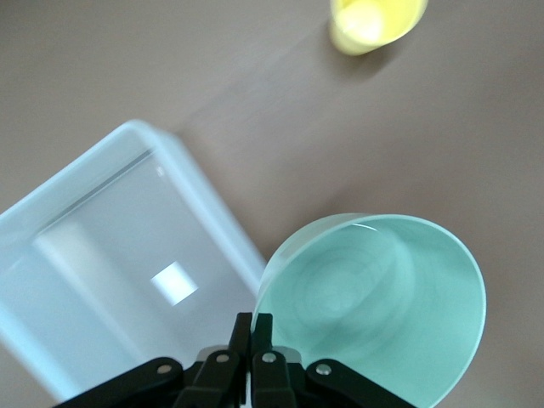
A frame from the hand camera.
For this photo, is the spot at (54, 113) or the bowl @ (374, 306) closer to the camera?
the bowl @ (374, 306)
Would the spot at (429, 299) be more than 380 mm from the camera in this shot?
nope
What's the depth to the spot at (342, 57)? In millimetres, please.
355 mm
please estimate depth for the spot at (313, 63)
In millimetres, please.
356 mm
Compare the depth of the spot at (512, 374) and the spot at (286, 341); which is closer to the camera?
the spot at (286, 341)
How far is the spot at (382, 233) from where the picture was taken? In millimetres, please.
202 mm
